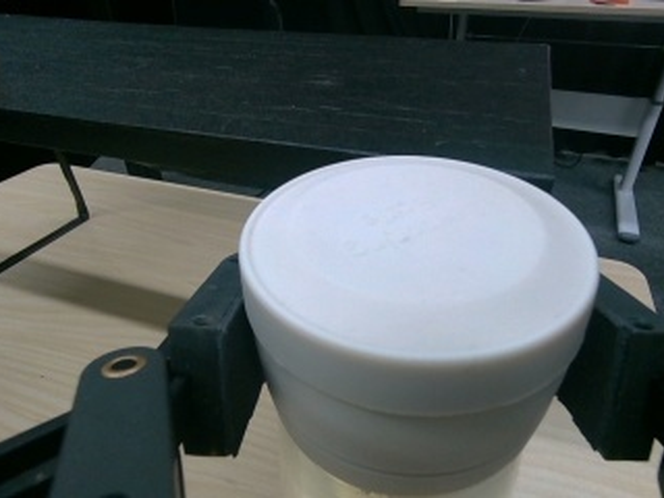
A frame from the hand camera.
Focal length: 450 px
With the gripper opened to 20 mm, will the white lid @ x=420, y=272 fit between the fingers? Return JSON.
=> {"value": false}
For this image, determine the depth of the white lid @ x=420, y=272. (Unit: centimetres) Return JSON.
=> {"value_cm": 6.9}
